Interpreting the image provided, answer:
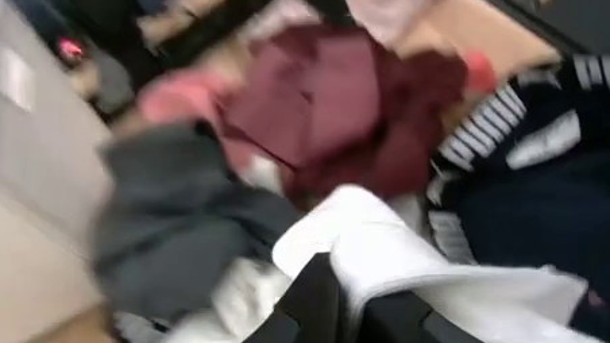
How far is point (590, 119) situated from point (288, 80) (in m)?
0.227

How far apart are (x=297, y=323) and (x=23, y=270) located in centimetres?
37.5

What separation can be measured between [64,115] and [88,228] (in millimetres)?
148

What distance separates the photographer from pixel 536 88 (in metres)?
0.332

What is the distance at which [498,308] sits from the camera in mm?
93

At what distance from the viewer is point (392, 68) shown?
0.380 m

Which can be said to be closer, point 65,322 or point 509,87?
point 509,87

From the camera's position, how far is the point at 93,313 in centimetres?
43.7

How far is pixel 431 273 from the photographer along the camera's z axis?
0.279ft

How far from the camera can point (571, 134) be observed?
295 mm

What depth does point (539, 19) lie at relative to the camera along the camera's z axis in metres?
0.401

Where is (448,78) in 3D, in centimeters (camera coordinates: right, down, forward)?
(11.6, -7.4, 35.8)

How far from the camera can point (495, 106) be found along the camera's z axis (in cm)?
32.4

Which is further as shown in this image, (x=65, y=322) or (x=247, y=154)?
(x=65, y=322)

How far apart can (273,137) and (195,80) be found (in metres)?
0.098

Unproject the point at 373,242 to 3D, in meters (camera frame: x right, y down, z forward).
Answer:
(0.016, 0.016, 0.099)

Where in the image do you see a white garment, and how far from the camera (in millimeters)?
(406,255), 92 millimeters

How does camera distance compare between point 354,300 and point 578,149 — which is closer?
point 354,300
